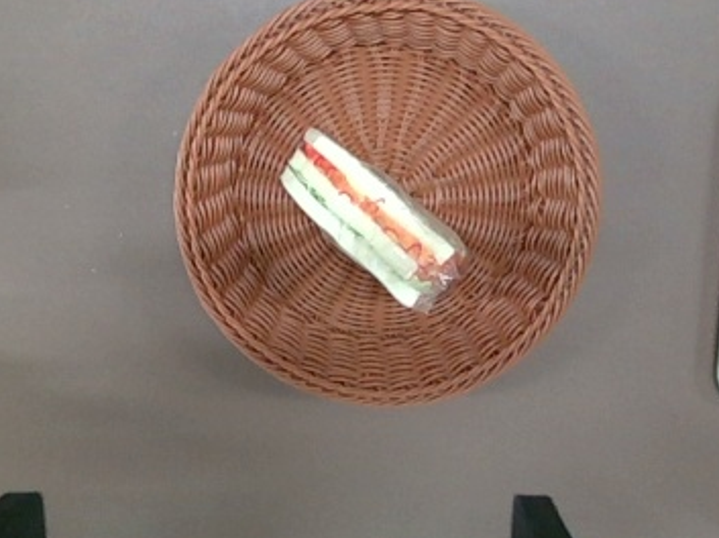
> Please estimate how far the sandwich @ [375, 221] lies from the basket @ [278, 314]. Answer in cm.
~13.4 cm.
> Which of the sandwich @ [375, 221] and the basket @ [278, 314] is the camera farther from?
The basket.
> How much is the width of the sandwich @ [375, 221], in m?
~0.052 m.
